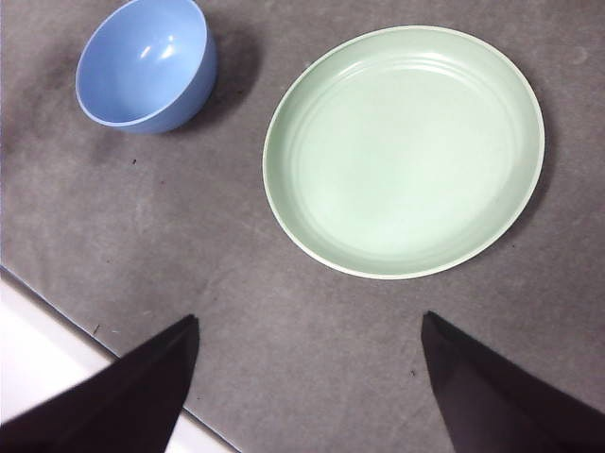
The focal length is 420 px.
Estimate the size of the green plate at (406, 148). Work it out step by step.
Physical span ≈ 19.9 cm
Edge pixels: (263, 152), (544, 152)
Apparent span = 544 − 263 = 281 px
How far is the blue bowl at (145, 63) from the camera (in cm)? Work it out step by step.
Physical span ≈ 13.1 cm
Edge pixels: (77, 67), (216, 67)
Apparent span = 216 − 77 = 139 px
Distance = focal length × physical span / apparent span = 420 × 13.1 / 139 = 39.6 cm
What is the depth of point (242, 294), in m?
0.339
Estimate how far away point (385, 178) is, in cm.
33.0
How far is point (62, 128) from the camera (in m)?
0.457
